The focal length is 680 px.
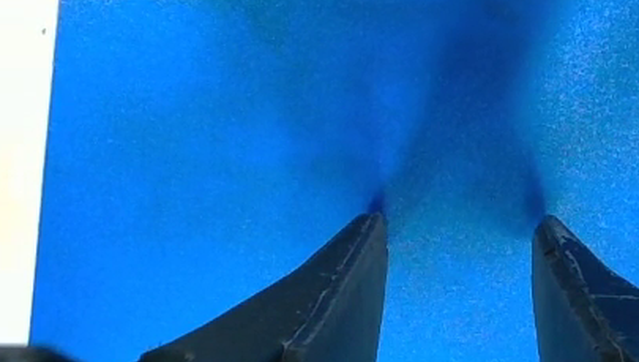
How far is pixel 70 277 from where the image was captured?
0.168 m

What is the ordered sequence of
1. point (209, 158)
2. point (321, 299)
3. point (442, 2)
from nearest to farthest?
1. point (321, 299)
2. point (442, 2)
3. point (209, 158)

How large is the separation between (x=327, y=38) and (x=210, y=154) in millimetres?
36

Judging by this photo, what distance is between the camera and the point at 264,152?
14.7 centimetres

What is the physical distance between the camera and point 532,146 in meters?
0.139

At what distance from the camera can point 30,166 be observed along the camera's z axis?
0.154 meters

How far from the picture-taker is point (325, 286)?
10.2cm

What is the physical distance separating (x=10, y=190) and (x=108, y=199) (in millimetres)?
20

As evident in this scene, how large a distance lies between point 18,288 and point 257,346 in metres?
0.107

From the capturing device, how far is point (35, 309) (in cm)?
17.3

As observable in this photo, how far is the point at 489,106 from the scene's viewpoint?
13.6cm

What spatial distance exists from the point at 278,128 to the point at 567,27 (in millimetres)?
62

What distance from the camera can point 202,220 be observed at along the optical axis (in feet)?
0.514

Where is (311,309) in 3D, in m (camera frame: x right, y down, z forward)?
(-0.001, 0.017, 0.094)

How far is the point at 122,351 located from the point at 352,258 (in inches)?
3.38

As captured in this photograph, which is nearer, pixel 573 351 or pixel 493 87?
pixel 573 351

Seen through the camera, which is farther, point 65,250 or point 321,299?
point 65,250

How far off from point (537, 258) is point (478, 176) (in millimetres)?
25

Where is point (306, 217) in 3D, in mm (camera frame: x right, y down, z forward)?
(-2, 8, 153)

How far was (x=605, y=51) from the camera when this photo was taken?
0.127 m

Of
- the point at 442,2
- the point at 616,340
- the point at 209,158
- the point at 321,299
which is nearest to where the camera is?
the point at 616,340

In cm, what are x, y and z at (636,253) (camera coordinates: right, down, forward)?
(7.4, 1.7, 15.0)

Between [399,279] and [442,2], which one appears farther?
[399,279]
